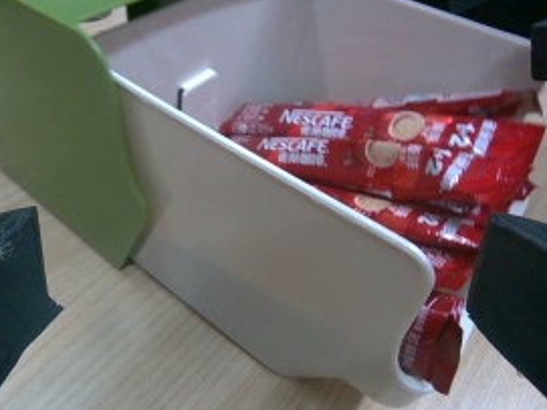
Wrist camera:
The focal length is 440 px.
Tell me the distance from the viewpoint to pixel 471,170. Approx. 17 centimetres.
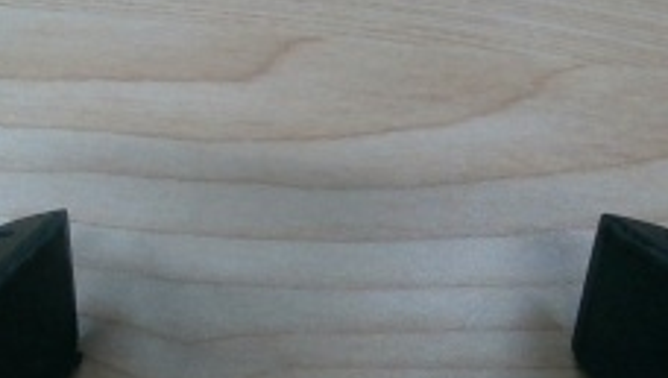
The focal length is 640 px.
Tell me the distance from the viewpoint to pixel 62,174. Approx. 11 centimetres.
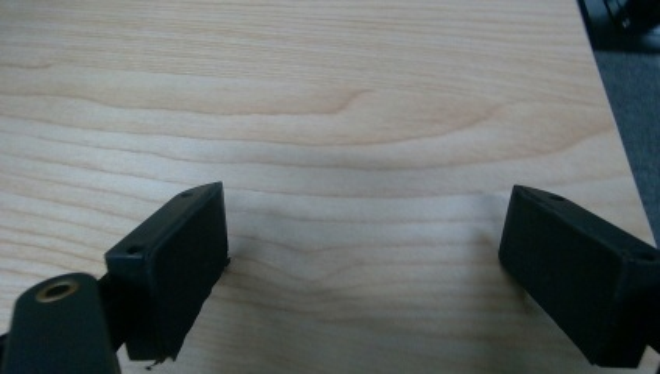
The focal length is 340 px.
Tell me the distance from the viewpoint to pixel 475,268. Approx. 10 centimetres.
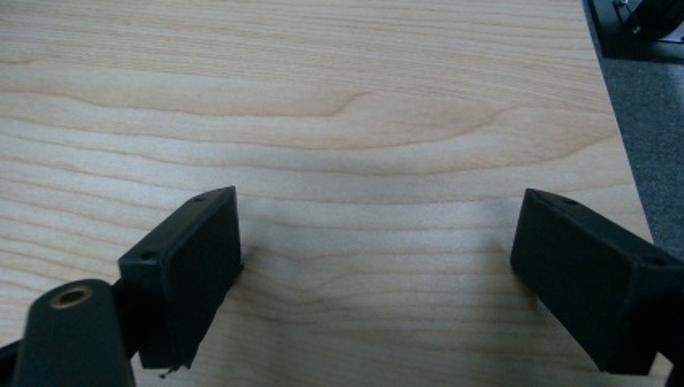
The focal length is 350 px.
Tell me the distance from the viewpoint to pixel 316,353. Approx. 9 centimetres.
